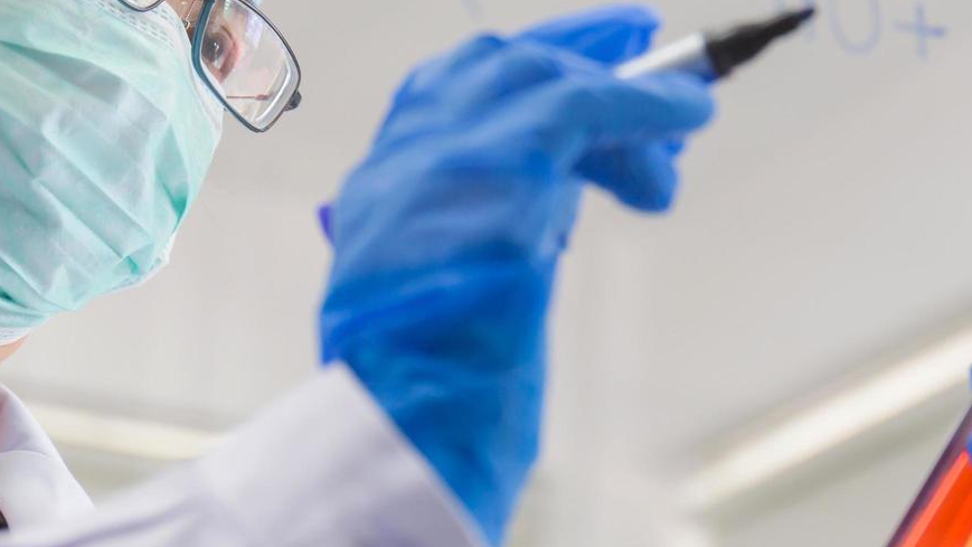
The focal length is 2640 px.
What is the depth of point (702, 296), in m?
1.05
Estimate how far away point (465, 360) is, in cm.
71.0
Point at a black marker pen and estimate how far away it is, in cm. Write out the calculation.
Position in the image: (716, 47)
Edge pixels: (619, 75), (817, 9)
Size in the image = √((817 − 619)² + (75 − 9)²) = 209 px
Real size ≈ 6.0 cm
Distance = focal length × real size ÷ size in the image = 2640 × 6.0 ÷ 209 = 75.8 cm
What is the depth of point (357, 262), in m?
0.72
